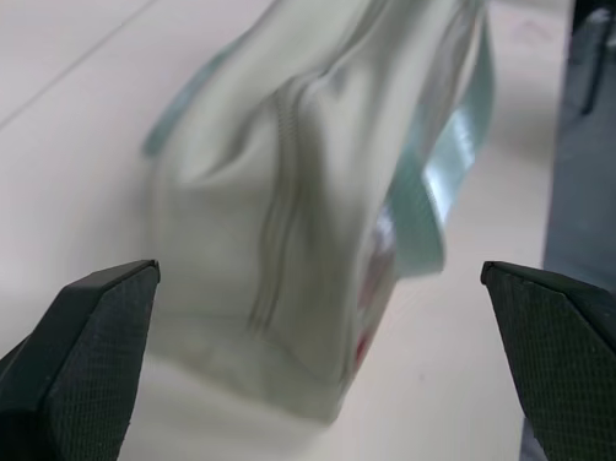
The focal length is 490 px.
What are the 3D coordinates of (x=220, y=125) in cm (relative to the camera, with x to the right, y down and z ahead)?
(-2.7, -3.3, 15.0)

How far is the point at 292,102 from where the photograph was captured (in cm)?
13.8

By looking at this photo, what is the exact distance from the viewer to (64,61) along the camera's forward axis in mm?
381

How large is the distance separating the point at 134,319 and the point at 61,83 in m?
0.346

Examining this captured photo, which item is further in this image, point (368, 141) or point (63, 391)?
point (368, 141)

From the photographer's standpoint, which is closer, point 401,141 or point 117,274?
point 117,274

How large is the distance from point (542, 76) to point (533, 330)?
415 millimetres

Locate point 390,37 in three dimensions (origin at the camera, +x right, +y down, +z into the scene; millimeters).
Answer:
(26, -61, 155)

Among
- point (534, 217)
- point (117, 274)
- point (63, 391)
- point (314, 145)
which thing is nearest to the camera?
point (63, 391)

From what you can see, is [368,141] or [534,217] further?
[534,217]

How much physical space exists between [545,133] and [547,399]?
13.80 inches

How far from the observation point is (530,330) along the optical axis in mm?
87

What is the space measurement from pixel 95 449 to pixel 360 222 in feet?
0.278

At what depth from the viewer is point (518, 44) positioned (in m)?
0.468

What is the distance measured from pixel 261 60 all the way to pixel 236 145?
0.035 m

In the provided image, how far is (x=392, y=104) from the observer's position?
0.474 feet

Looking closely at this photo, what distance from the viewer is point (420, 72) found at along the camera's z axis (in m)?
0.153

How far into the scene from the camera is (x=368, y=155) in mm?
135

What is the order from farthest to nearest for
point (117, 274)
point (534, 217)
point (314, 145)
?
point (534, 217) → point (314, 145) → point (117, 274)

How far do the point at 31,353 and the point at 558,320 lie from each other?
79 millimetres

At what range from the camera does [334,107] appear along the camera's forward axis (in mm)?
138

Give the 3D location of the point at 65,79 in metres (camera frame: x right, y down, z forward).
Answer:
(-0.189, -0.119, 0.367)

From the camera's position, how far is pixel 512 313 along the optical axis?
95mm
